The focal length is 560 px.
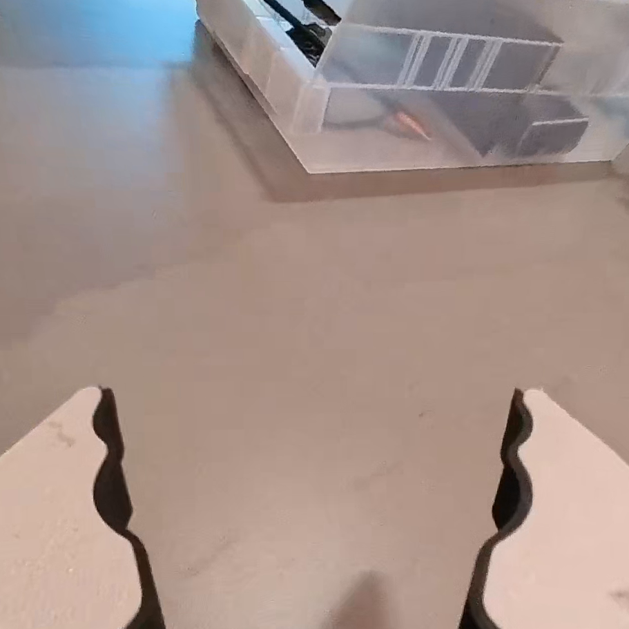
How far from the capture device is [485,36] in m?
0.306

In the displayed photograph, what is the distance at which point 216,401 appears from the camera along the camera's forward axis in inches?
8.02

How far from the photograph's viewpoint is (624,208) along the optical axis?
405 mm

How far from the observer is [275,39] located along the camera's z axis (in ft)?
1.006

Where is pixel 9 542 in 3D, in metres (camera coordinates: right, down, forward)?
(-0.045, 0.034, 0.076)

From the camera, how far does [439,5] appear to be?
280 mm

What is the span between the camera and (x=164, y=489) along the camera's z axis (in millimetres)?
173

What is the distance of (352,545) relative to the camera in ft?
0.574

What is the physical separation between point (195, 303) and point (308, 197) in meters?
0.107

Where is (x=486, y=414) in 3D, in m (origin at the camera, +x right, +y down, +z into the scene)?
(0.073, 0.045, 0.233)

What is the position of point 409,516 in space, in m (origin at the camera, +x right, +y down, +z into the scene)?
(0.034, 0.074, 0.188)

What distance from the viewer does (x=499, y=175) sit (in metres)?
0.391

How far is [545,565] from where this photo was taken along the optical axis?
73 millimetres
